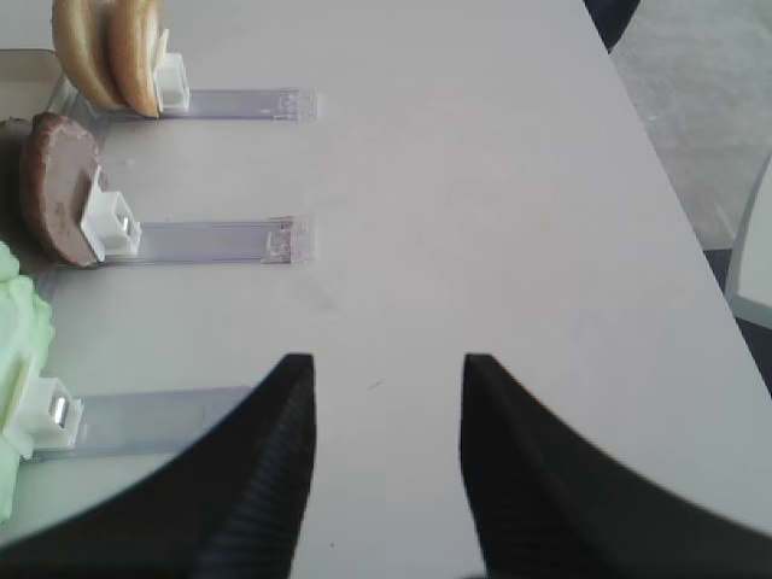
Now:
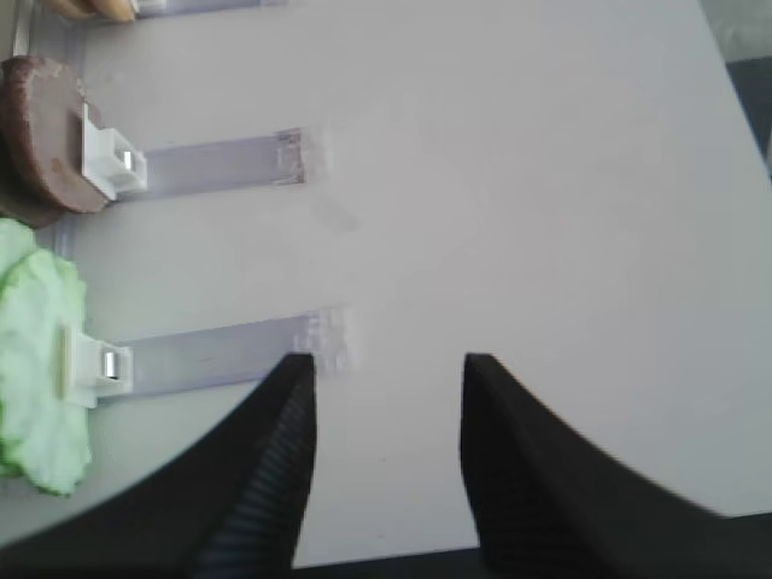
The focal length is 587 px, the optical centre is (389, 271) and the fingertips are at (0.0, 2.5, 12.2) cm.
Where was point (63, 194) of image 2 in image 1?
[57, 237]
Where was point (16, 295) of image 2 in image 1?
out of view
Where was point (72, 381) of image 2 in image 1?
[16, 416]
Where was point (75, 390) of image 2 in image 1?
[16, 427]
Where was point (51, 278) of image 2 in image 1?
[25, 306]
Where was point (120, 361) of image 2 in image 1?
[69, 411]
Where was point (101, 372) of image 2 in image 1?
[50, 414]
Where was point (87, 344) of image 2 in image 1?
[42, 382]
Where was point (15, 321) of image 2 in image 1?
out of view
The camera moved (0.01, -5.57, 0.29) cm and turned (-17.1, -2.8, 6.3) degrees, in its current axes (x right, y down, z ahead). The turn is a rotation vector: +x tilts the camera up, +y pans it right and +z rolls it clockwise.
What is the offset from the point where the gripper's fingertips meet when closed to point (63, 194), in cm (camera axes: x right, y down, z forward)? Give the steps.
Same point in image 1: (57, 237)
Lens distortion: small
Corrected for the turn = (57, 237) rotated by (17.1, 2.8, -6.3) degrees = (66, 94)
Parallax in y = 94 − 194 = -100 px
Pixels from centre = 94 − 271 = -177 px
Depth = (focal length × move down − pixels from centre × move ahead) ÷ parallax = (587 × (-5.57) − (-177) × 0.29) ÷ (-100) = (-3269.59 − (-51.33)) ÷ (-100) = -3218.26 ÷ (-100) = 32.2 cm
Right of the camera ≈ -17.7 cm
Down from the camera ≈ -4.1 cm
Offset = (right, down, depth) − fingertips = (-17.7, -4.1, 32.2) − (0.0, 2.5, 12.2) = (-17.7, -6.6, 20.0) cm
Is that point where the fingertips would close? no
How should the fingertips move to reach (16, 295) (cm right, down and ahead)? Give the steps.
Same point in image 1: out of view, so can't triangulate
Estimated depth ≈ 26.1 cm
Right of the camera ≈ -16.4 cm
Down from the camera ≈ 1.1 cm
Offset = (right, down, depth) − fingertips = (-16.4, 1.1, 26.1) − (0.0, 2.5, 12.2) = (-16.4, -1.4, 13.9) cm
Is that point where the fingertips would close? no
